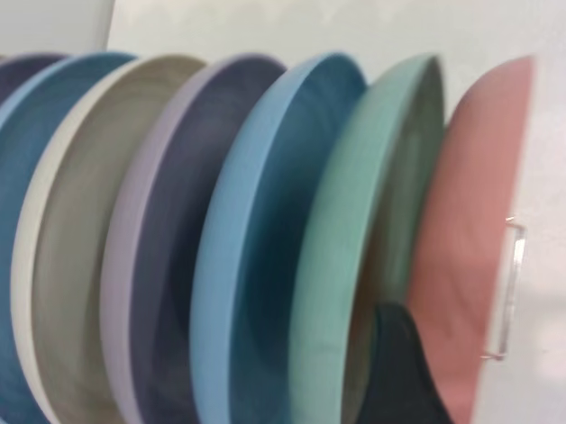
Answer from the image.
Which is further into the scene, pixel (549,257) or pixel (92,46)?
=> pixel (92,46)
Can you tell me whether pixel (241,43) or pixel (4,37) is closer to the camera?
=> pixel (241,43)
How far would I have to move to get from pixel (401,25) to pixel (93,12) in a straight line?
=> around 9.9 inches
